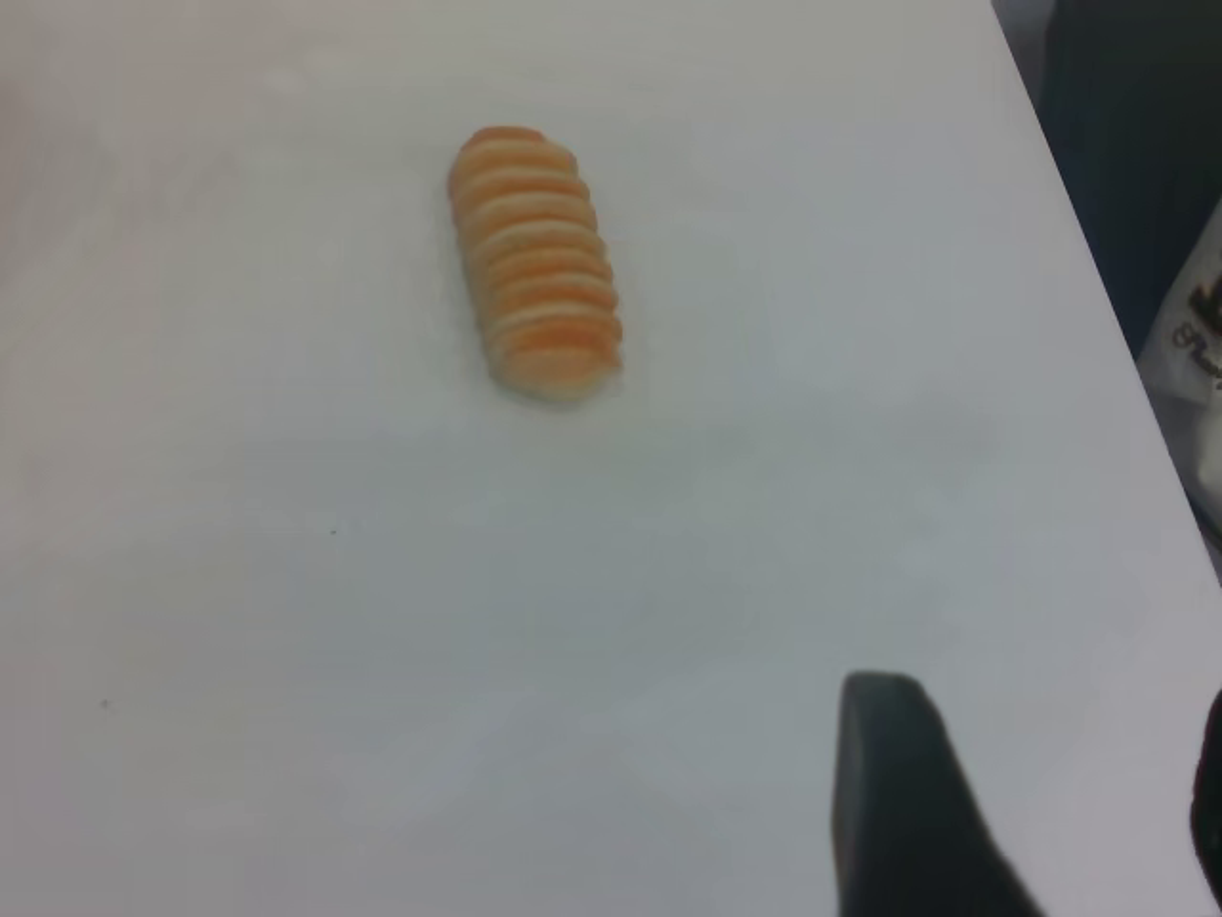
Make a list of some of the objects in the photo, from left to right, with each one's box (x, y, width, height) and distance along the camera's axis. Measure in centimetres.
1. brown ridged bread roll: [449, 128, 173, 273], 49.4 cm
2. white plastic bag: [1138, 206, 84, 335], 65.2 cm

